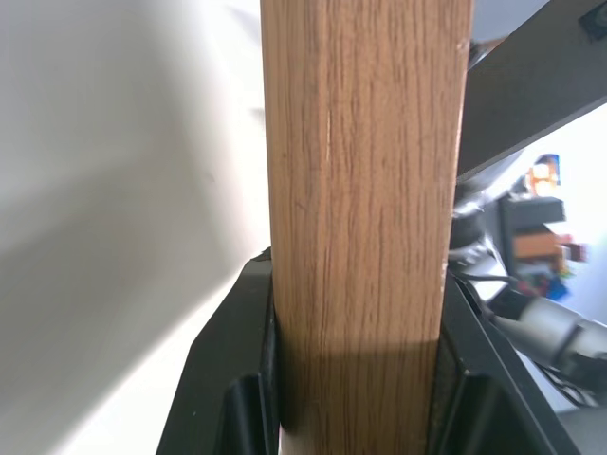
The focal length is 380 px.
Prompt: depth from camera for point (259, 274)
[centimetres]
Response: I'd estimate 8 cm.

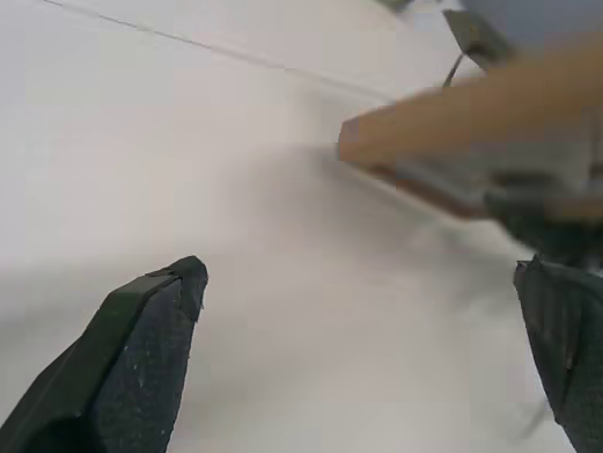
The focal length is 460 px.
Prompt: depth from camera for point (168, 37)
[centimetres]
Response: I'd estimate 26 cm.

